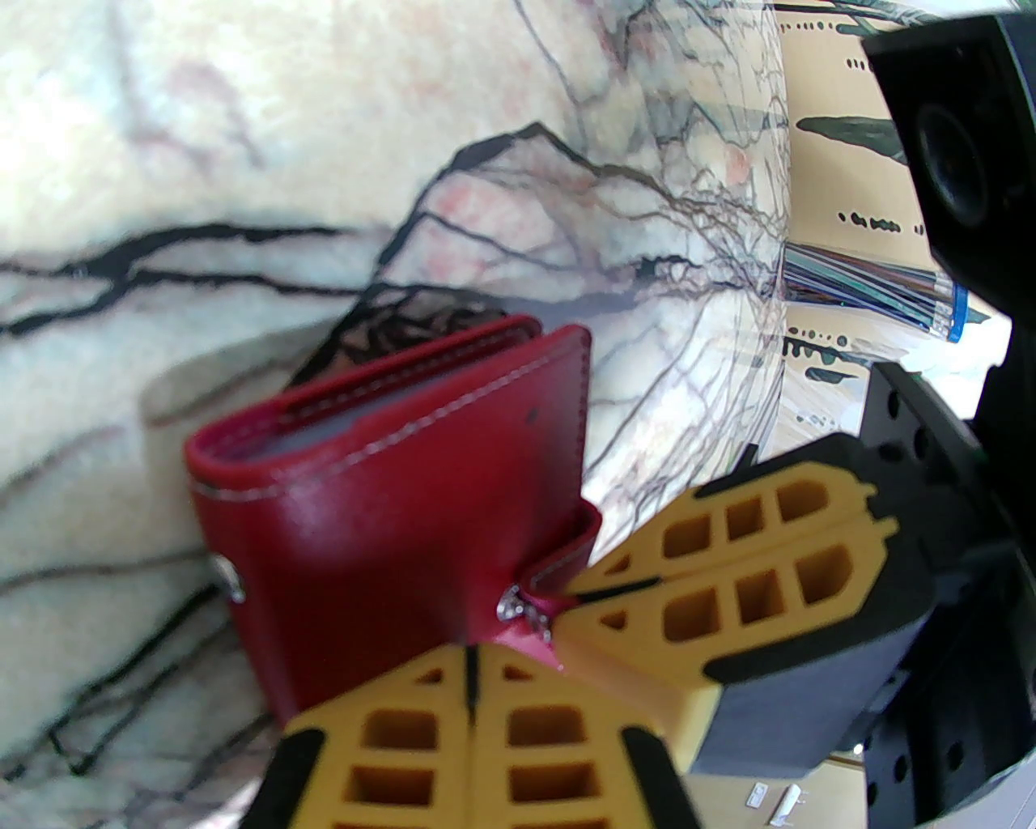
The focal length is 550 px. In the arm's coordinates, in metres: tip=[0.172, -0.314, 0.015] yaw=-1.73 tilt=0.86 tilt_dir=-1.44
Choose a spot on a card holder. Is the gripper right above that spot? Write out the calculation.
Card holder: pixel (388, 501)
Where the gripper would land: (399, 624)
Offset right in the picture ≈ -0.016 m
Offset up in the picture ≈ 0.037 m
Picture right, in the arm's axes = (cos(yaw), sin(yaw)) = (cos(-1.73), sin(-1.73)) = (-0.159, -0.987)
Picture up, in the arm's axes = (-sin(yaw), cos(yaw)) = (0.987, -0.159)
Move = offset right × picture right + offset up × picture up = -0.016 × (-0.159, -0.987) + 0.037 × (0.987, -0.159) = (0.039, 0.010) m
New position = tip + move = (0.172, -0.314) + (0.039, 0.010) = (0.211, -0.304) m
Length of the move = √(0.039² + 0.010²) = 0.040 m
Lined up (within 0.02 m)? 0.040 ≥ 0.02, so no
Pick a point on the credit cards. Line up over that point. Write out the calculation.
Credit cards: pixel (324, 434)
Where the gripper would land: (399, 624)
Offset right in the picture ≈ -0.022 m
Offset up in the picture ≈ 0.046 m
Picture right, in the arm's axes = (cos(yaw), sin(yaw)) = (cos(-1.73), sin(-1.73)) = (-0.159, -0.987)
Picture up, in the arm's axes = (-sin(yaw), cos(yaw)) = (0.987, -0.159)
Move = offset right × picture right + offset up × picture up = -0.022 × (-0.159, -0.987) + 0.046 × (0.987, -0.159) = (0.049, 0.014) m
New position = tip + move = (0.172, -0.314) + (0.049, 0.014) = (0.221, -0.300) m
Length of the move = √(0.049² + 0.014²) = 0.051 m
Lined up already (within 0.02 m)? 0.051 ≥ 0.02, so no
